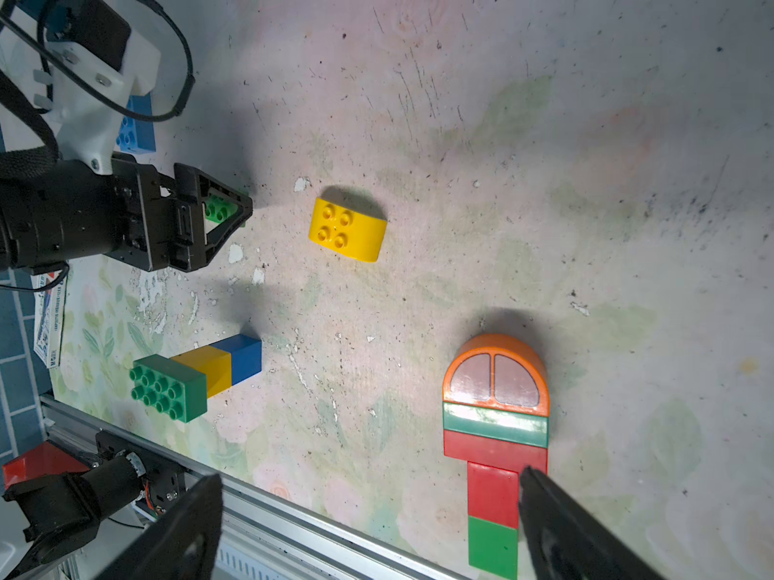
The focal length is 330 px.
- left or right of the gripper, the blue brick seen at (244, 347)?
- Left
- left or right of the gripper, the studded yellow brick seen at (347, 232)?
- Left
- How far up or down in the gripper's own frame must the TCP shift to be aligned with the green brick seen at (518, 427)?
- Down 0.065m
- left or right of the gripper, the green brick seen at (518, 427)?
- Right
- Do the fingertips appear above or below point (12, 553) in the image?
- Above
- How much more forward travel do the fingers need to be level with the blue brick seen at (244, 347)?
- 0.200m
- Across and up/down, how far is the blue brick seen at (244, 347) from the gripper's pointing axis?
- Left 0.116m; down 0.091m
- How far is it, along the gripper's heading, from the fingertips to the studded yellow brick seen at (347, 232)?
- 0.179m
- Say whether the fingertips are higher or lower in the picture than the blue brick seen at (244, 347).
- Lower
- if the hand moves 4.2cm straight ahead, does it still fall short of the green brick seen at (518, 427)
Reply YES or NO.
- YES
